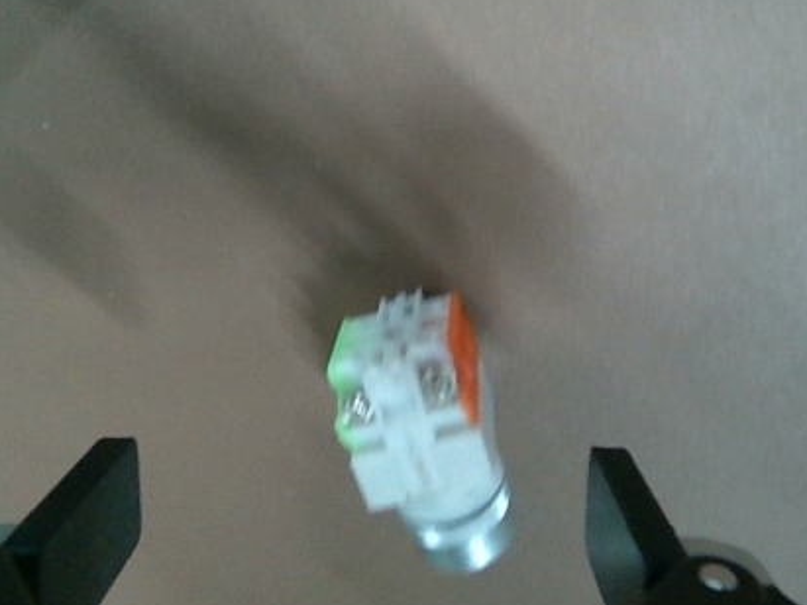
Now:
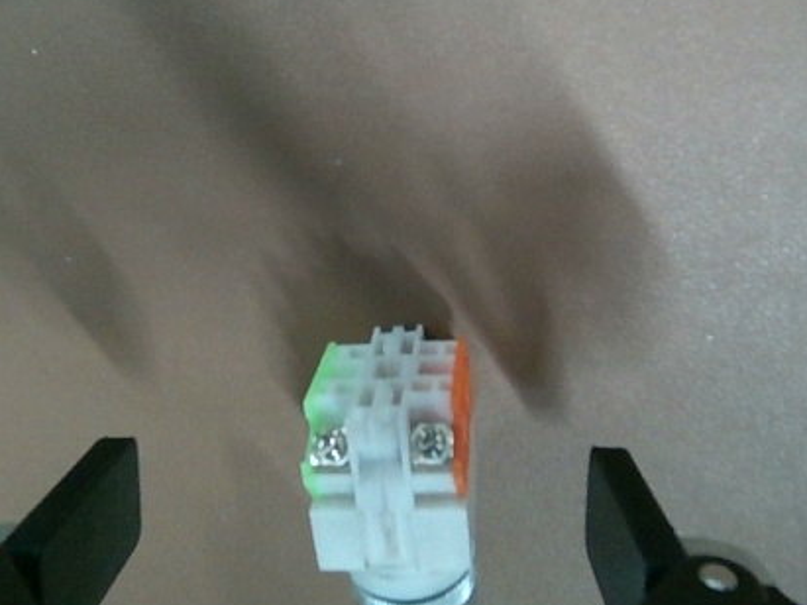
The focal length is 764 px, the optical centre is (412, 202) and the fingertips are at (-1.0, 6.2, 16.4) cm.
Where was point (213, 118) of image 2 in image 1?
[205, 149]
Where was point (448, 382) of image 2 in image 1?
[445, 330]
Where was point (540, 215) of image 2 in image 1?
[494, 175]
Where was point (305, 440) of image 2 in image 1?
[334, 404]
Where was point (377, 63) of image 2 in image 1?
[331, 75]
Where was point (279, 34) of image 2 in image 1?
[245, 67]
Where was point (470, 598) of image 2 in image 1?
[507, 511]
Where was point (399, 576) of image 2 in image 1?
[439, 503]
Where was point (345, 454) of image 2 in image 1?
[370, 409]
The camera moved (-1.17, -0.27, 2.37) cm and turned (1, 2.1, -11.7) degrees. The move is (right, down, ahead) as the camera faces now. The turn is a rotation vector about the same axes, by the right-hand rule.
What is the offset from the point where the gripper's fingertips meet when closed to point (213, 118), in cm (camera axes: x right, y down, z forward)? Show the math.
Match in image 1: (205, 149)
Lens distortion: small
With the camera's turn undone = (205, 149) rotated by (-1, -2.1, 11.7) degrees = (189, 118)
Shift in x = 189 - 213 = -24 px
Pixels from centre = 189 - 412 = -223 px
Depth = (focal length · move right - pixels from centre · move ahead) / shift = (764 · (-1.17) - (-223) · 2.37) / (-24) = (-893.88 - (-528.51)) / (-24) = -365.37 / (-24) = 15.2 cm
Right of the camera = (x - centre x) · depth / focal length = (213 - 412) · 15.2 / 764 = -4.0 cm
Down from the camera = (y - centre y) · depth / focal length = (118 - 202) · 15.2 / 764 = -1.7 cm
From the fingertips = (right, down, depth) - fingertips = (-4.0, -1.7, 15.2) - (-1.0, 6.2, 16.4) = (-3.0, -7.9, -1.2) cm
Between the fingers? no
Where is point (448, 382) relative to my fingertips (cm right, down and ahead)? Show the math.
Match in image 1: (445, 330)
Lens distortion: small
With the camera's turn undone = (445, 330) rotated by (-1, -2.1, 11.7) degrees = (389, 345)
Shift in x = 389 - 448 = -59 px
Pixels from centre = 389 - 412 = -23 px
Depth = (focal length · move right - pixels from centre · move ahead) / shift = (764 · (-1.17) - (-23) · 2.37) / (-59) = (-893.88 - (-54.51)) / (-59) = -839.37 / (-59) = 14.2 cm
Right of the camera = (x - centre x) · depth / focal length = (448 - 412) · 14.2 / 764 = 0.7 cm
Down from the camera = (y - centre y) · depth / focal length = (382 - 202) · 14.2 / 764 = 3.3 cm
From the fingertips = (right, down, depth) - fingertips = (0.7, 3.3, 14.2) - (-1.0, 6.2, 16.4) = (1.7, -2.9, -2.2) cm
Between the fingers? no
